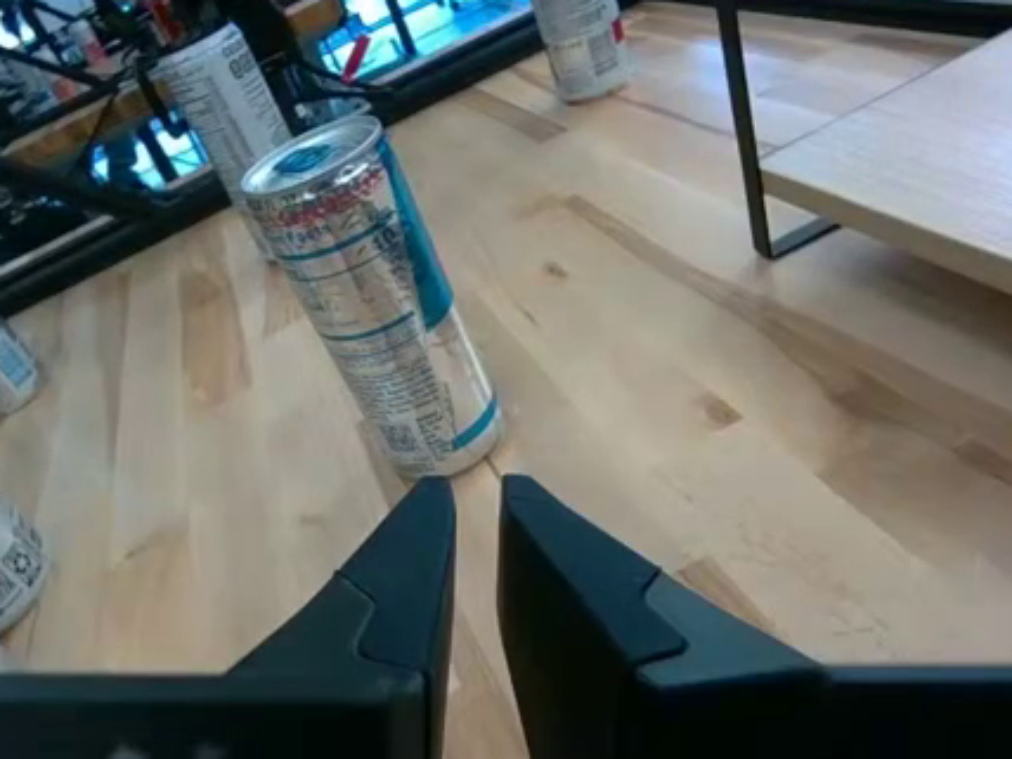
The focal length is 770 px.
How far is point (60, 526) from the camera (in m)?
0.375
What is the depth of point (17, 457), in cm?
44.8
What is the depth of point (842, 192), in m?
0.277
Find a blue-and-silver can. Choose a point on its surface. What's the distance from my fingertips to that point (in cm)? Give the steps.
Where the fingertips would meet: at (487, 519), depth ~ 10.9 cm
Blue-and-silver can: at (372, 299), depth ~ 26.4 cm
Ahead = object depth - fingertip depth = 26.4 - 10.9 = 15.5 cm
Right of the fingertips ~ -2.4 cm
Down from the fingertips ~ -4.9 cm
Total distance = sqrt(ahead**2 + right**2 + down**2) = sqrt(15.5**2 + (-2.4)**2 + (-4.9)**2) = 16.4 cm
